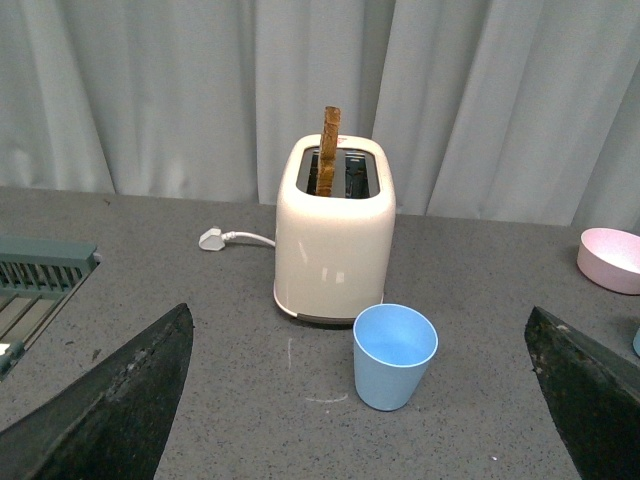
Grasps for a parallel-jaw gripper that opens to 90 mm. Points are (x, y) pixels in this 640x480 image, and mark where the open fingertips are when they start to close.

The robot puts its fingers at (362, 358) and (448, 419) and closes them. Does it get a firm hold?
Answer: No

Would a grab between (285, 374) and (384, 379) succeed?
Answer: No

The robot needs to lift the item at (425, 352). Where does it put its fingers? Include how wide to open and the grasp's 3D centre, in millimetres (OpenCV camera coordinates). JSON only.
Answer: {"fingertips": [[346, 340], [438, 365]], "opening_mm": 90, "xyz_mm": [69, 103, 386]}

